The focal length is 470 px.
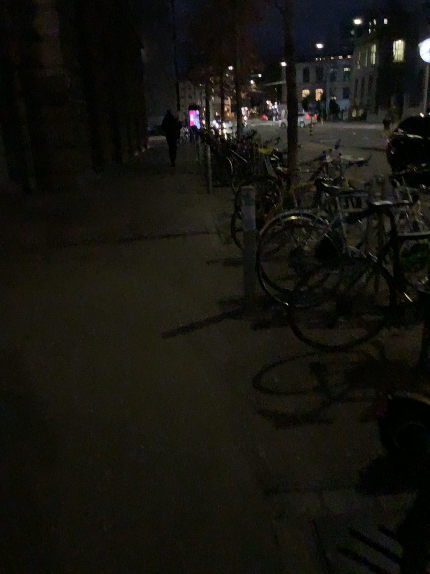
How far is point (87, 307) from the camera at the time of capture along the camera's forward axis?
3.77m

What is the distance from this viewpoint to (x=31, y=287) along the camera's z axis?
4.23m

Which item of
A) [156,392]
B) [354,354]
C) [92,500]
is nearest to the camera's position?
[92,500]

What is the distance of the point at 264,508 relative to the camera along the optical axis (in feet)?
5.96

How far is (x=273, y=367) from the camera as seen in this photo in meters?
2.84

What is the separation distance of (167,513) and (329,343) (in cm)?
166

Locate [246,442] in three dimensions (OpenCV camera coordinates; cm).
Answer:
(15, 74, 219)

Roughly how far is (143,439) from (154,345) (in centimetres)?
98

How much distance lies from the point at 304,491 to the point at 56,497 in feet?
3.25

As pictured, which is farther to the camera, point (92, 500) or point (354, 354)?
point (354, 354)

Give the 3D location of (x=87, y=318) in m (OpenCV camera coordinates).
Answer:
(-0.95, 0.28, 3.57)

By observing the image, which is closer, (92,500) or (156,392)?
(92,500)

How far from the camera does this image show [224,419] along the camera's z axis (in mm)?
2355

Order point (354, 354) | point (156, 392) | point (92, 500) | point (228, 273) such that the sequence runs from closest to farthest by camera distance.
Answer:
point (92, 500) < point (156, 392) < point (354, 354) < point (228, 273)

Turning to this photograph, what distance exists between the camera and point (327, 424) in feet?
7.56

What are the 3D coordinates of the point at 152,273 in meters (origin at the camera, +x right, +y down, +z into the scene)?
(-0.59, -0.07, 4.57)

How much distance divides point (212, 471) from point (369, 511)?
0.64 metres

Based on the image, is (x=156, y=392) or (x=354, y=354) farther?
(x=354, y=354)

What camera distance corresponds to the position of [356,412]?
238cm

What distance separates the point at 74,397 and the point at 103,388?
164 mm

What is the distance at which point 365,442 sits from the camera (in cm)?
217

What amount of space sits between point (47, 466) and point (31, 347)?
1.25 meters

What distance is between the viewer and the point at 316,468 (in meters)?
2.02
